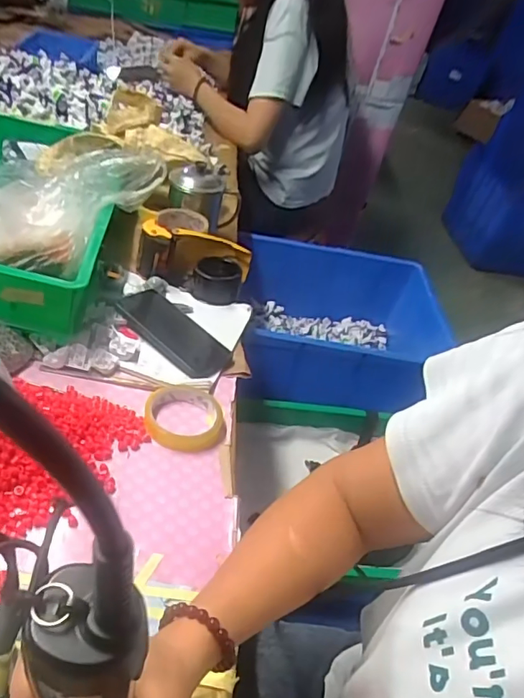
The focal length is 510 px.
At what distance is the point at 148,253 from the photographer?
81.2 centimetres

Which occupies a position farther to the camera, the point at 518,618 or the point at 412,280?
the point at 412,280

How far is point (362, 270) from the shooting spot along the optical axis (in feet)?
5.028

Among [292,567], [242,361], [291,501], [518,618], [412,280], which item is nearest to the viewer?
[518,618]

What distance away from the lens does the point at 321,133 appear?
5.374 feet

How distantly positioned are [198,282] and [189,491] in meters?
0.411

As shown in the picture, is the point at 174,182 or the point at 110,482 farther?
the point at 174,182

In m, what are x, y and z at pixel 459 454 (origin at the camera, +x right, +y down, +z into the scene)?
(0.104, 0.061, 0.289)

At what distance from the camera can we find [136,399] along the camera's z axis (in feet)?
1.979

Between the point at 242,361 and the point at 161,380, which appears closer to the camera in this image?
the point at 161,380

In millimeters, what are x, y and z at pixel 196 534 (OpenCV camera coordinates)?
(-65, 185, 470)

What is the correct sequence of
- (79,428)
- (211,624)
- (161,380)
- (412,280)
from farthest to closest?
(412,280)
(161,380)
(79,428)
(211,624)

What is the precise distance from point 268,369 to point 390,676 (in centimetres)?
87.6

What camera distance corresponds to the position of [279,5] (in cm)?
153.6

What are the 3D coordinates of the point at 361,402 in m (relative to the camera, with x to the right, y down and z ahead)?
(0.215, 0.135, 1.199)

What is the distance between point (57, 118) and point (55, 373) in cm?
83.1

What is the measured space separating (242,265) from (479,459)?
2.019 feet

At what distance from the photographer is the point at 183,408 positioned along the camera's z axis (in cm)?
61.0

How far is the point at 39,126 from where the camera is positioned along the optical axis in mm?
1129

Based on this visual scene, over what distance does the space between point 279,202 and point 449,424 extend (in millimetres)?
1438

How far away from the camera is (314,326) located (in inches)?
59.94

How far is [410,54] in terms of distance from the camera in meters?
2.274

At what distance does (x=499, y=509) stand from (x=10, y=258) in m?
0.670
